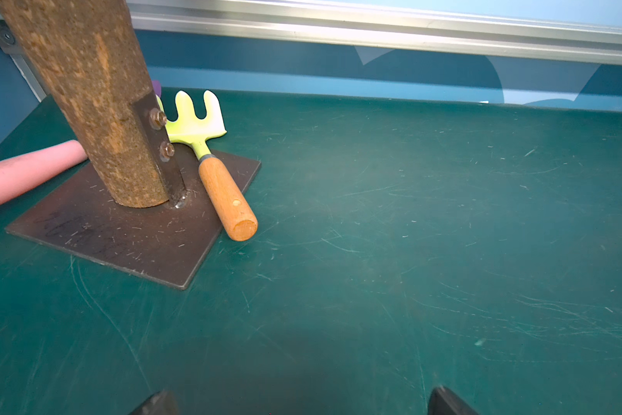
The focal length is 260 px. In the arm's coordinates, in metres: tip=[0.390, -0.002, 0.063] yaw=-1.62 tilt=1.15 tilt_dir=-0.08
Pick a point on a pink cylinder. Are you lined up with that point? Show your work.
Pink cylinder: at (5, 183)
Where the gripper would land if it went straight down: (297, 406)
Gap right in the image ≈ -0.219 m
Gap up in the image ≈ 0.128 m
Image right, in the arm's axes = (cos(yaw), sin(yaw)) = (cos(-1.62), sin(-1.62)) = (-0.049, -0.999)
Image up, in the arm's axes = (-sin(yaw), cos(yaw)) = (0.999, -0.049)
Move = gap right * image right + gap up * image up = -0.219 * (-0.049, -0.999) + 0.128 * (0.999, -0.049) = (0.139, 0.213) m
Target = tip + move = (0.390, -0.002) + (0.139, 0.213) = (0.529, 0.211) m
Length of the move = sqrt(0.139^2 + 0.213^2) = 0.254 m
Lined up (within 0.02 m)? 0.254 >= 0.02, so no
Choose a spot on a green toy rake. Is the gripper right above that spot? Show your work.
Green toy rake: at (218, 183)
Where the gripper would land if it went straight down: (297, 406)
Gap right in the image ≈ -0.063 m
Gap up in the image ≈ 0.131 m
Image right, in the arm's axes = (cos(yaw), sin(yaw)) = (cos(-1.62), sin(-1.62)) = (-0.049, -0.999)
Image up, in the arm's axes = (-sin(yaw), cos(yaw)) = (0.999, -0.049)
Move = gap right * image right + gap up * image up = -0.063 * (-0.049, -0.999) + 0.131 * (0.999, -0.049) = (0.134, 0.057) m
Target = tip + move = (0.390, -0.002) + (0.134, 0.057) = (0.524, 0.055) m
Length of the move = sqrt(0.134^2 + 0.057^2) = 0.146 m
Lined up (within 0.02 m)? 0.146 >= 0.02, so no
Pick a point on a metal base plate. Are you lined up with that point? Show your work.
Metal base plate: at (114, 235)
Where the gripper would land if it went straight down: (297, 406)
Gap right in the image ≈ -0.134 m
Gap up in the image ≈ 0.098 m
Image right, in the arm's axes = (cos(yaw), sin(yaw)) = (cos(-1.62), sin(-1.62)) = (-0.049, -0.999)
Image up, in the arm's axes = (-sin(yaw), cos(yaw)) = (0.999, -0.049)
Move = gap right * image right + gap up * image up = -0.134 * (-0.049, -0.999) + 0.098 * (0.999, -0.049) = (0.104, 0.129) m
Target = tip + move = (0.390, -0.002) + (0.104, 0.129) = (0.494, 0.127) m
Length of the move = sqrt(0.104^2 + 0.129^2) = 0.166 m
Lined up (within 0.02 m)? 0.166 >= 0.02, so no
